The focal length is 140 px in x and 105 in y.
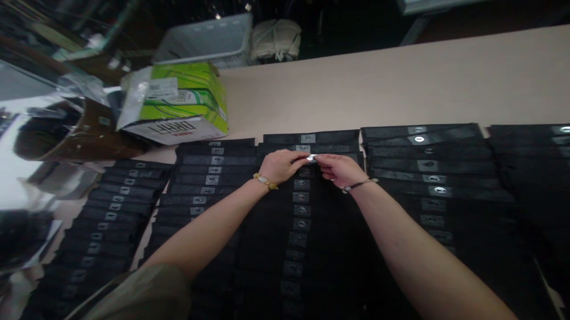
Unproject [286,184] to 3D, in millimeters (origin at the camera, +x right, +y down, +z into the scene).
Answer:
(20, 83, 366)

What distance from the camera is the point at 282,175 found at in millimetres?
286

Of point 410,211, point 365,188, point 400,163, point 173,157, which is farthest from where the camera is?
point 173,157

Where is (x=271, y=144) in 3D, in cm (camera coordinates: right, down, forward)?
(-2.1, -6.3, 41.9)

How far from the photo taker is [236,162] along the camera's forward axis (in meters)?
0.420

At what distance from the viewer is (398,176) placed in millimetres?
331

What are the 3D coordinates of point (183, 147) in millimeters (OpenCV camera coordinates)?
(-318, -58, 475)

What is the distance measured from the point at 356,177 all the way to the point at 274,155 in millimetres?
159

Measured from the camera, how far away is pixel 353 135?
15.04 inches

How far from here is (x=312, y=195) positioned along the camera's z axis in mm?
340

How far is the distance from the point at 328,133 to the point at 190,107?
0.371 meters

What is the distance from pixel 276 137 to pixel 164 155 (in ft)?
1.282

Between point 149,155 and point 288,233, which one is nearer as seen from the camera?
point 288,233

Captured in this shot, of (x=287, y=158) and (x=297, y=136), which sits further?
(x=297, y=136)

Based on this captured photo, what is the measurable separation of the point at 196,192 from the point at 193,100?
0.331 m

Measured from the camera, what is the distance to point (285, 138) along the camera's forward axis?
415 millimetres

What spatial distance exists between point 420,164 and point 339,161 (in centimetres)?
21.7

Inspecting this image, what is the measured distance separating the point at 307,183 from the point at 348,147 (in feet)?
0.561

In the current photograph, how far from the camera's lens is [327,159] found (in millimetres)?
296

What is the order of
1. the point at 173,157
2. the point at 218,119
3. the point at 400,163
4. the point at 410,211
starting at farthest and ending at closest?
the point at 173,157 > the point at 218,119 > the point at 400,163 > the point at 410,211

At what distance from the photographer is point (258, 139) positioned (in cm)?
43.2

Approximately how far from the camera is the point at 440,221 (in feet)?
0.956
